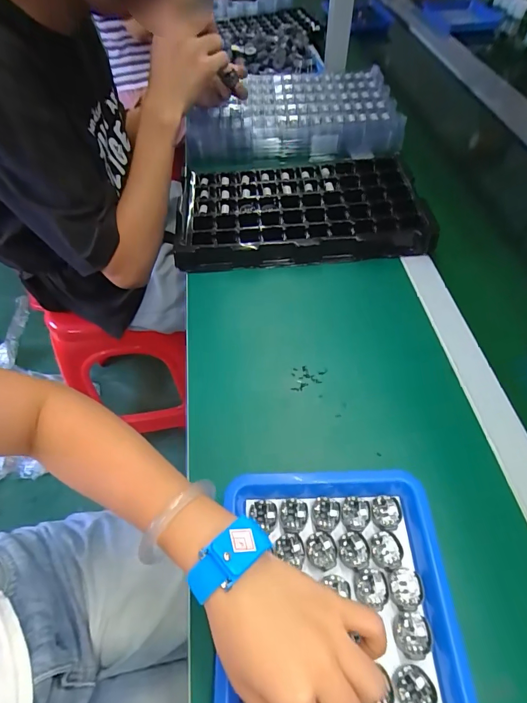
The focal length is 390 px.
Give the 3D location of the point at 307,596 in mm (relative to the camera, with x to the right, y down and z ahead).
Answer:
(28, 155, 247)

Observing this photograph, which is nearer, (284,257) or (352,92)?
(284,257)

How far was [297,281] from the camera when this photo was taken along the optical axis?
1.748ft

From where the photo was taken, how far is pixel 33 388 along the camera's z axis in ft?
1.009

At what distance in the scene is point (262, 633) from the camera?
8.93 inches

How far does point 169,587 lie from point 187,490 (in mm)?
228

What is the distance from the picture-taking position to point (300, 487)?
35.2 centimetres

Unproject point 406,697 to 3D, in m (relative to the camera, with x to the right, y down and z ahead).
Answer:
(0.100, 0.241, 0.273)

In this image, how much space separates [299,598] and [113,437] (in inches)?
6.77

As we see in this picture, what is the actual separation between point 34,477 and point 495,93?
6.156 ft

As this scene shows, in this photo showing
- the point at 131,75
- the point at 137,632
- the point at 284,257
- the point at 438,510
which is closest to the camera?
the point at 438,510

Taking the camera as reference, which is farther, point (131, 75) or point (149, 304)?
point (131, 75)

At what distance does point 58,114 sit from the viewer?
0.486 meters

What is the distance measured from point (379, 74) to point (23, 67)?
23.78 inches

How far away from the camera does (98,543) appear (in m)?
0.448

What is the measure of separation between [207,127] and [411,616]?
0.699 metres

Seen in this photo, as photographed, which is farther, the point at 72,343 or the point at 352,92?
the point at 72,343

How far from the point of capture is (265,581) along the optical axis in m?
0.246

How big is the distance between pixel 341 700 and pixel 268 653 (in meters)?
0.047

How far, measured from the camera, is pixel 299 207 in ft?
1.889

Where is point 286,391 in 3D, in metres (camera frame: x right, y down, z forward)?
(0.026, 0.044, 0.430)

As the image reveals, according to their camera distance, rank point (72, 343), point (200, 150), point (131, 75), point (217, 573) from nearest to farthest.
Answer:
point (217, 573) < point (200, 150) < point (72, 343) < point (131, 75)

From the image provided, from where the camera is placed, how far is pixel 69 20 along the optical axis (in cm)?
49.5
